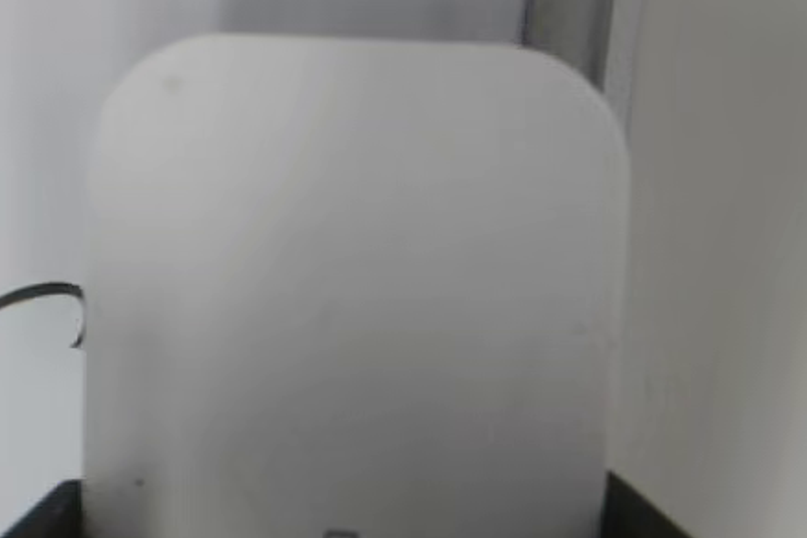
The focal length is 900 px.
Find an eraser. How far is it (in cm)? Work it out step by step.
Location: (347, 398)
Edges: (85, 424), (604, 444)
Apparent size = √((604 − 85)² + (444 − 424)²) = 519 px
Physical size ≈ 5.9 cm
Distance = focal length × physical size / apparent size = 900 × 5.9 / 519 = 10.2 cm
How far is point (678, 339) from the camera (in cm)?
17.2
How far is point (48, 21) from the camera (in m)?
0.16
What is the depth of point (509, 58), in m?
0.10
